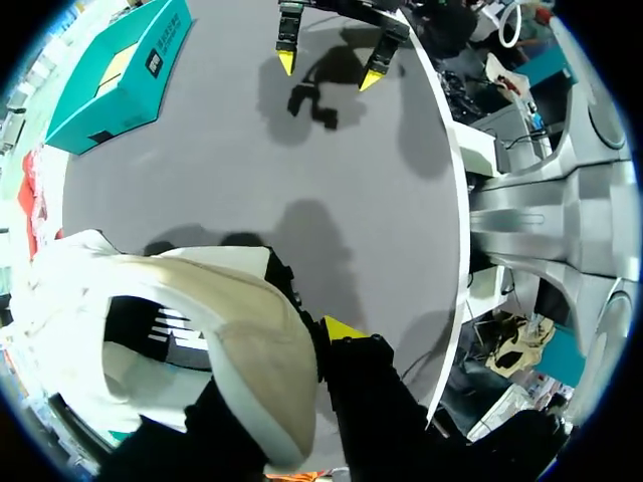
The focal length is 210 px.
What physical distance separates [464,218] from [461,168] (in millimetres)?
118

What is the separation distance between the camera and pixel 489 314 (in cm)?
132.7

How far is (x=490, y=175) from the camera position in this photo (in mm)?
662

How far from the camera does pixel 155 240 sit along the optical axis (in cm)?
29.6

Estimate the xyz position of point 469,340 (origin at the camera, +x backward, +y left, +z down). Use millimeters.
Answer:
(-1320, -1345, 871)

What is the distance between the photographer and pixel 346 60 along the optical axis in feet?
1.08

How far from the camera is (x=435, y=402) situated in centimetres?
41.6

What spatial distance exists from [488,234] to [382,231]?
509mm

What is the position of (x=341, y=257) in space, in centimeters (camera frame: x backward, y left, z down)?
(-34.5, -4.4, 2.8)

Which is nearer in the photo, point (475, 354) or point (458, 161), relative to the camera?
point (458, 161)

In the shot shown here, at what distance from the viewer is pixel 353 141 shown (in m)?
0.34

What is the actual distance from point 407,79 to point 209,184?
47.7cm

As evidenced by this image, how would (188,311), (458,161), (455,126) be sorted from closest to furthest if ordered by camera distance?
(188,311), (458,161), (455,126)

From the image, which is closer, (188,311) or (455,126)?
(188,311)

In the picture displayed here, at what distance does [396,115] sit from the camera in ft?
1.15

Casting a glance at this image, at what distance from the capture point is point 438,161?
0.37 meters

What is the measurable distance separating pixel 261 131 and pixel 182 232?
0.21 metres

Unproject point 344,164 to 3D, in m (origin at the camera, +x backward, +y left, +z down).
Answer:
(-0.338, -0.050, -0.127)

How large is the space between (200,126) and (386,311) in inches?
18.80

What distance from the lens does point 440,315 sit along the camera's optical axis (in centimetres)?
38.7

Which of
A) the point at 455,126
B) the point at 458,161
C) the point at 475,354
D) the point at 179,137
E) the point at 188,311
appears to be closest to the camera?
the point at 188,311

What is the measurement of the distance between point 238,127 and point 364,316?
39.8cm

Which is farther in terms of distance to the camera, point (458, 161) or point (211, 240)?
point (458, 161)
